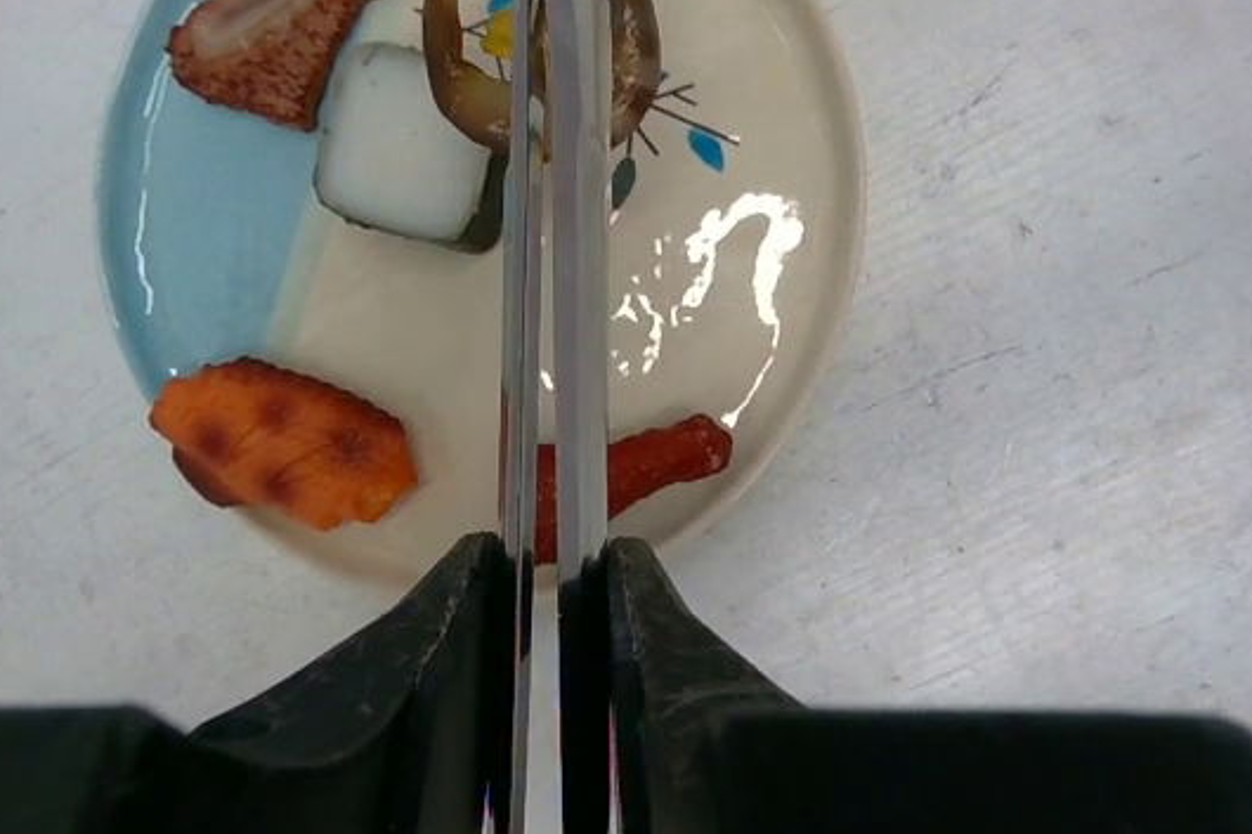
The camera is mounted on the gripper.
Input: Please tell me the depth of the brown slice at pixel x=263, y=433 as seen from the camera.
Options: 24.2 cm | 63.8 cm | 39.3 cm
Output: 24.2 cm
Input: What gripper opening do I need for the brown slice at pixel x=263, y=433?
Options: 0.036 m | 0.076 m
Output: 0.036 m
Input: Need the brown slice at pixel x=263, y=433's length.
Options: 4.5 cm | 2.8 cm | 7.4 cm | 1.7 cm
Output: 7.4 cm
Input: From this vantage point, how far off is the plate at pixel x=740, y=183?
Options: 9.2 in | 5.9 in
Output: 9.2 in
